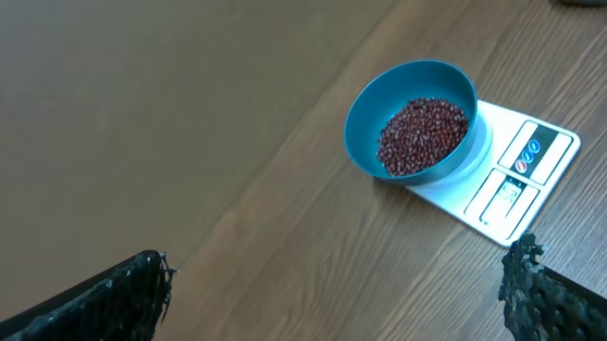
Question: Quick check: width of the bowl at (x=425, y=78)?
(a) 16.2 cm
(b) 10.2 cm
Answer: a

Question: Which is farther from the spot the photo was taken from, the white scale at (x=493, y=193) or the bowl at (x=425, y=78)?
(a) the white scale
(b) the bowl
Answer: b

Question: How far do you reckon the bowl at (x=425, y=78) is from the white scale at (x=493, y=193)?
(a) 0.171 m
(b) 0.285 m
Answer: a

